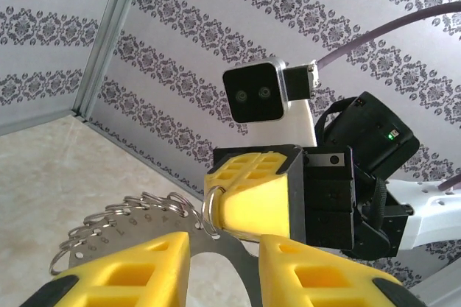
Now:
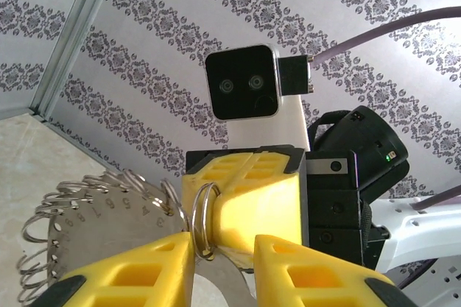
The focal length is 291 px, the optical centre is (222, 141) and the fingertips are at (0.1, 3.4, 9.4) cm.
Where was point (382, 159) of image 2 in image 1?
[385, 138]
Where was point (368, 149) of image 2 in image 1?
[371, 131]
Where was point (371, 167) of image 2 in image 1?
[376, 147]
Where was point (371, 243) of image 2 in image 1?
[391, 218]
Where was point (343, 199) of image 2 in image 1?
[339, 188]
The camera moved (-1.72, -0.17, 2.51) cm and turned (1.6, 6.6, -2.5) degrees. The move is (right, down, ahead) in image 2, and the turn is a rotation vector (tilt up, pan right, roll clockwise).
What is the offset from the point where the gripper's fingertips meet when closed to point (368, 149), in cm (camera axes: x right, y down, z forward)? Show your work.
Same point in image 1: (371, 131)
Lens distortion: small
Corrected for the turn = (371, 131) rotated by (-1.6, -6.6, 2.5) degrees = (331, 145)
Shift in x = 331 - 368 = -37 px
Pixels from centre = 331 - 222 = 109 px
Depth = (focal length * move right - pixels from centre * move ahead) / shift = (291 * (-1.72) - 109 * 2.51) / (-37) = (-500.52 - 273.59) / (-37) = -774.11 / (-37) = 20.9 cm
Right of the camera = (x - centre x) * depth / focal length = (368 - 222) * 20.9 / 291 = 10.5 cm
Down from the camera = (y - centre y) * depth / focal length = (149 - 141) * 20.9 / 291 = 0.6 cm
From the fingertips = (right, down, depth) - fingertips = (10.5, 0.6, 20.9) - (0.1, 3.4, 9.4) = (10.4, -2.8, 11.5) cm
Is that point where the fingertips would close? no
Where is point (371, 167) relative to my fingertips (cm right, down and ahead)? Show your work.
Same point in image 1: (376, 147)
Lens distortion: small
Corrected for the turn = (376, 147) rotated by (-1.6, -6.6, 2.5) degrees = (335, 160)
Shift in x = 335 - 371 = -36 px
Pixels from centre = 335 - 222 = 113 px
Depth = (focal length * move right - pixels from centre * move ahead) / shift = (291 * (-1.72) - 113 * 2.51) / (-36) = (-500.52 - 283.63) / (-36) = -784.15 / (-36) = 21.8 cm
Right of the camera = (x - centre x) * depth / focal length = (371 - 222) * 21.8 / 291 = 11.2 cm
Down from the camera = (y - centre y) * depth / focal length = (167 - 141) * 21.8 / 291 = 1.9 cm
From the fingertips = (right, down, depth) - fingertips = (11.2, 1.9, 21.8) - (0.1, 3.4, 9.4) = (11.1, -1.5, 12.4) cm
Is that point where the fingertips would close? no
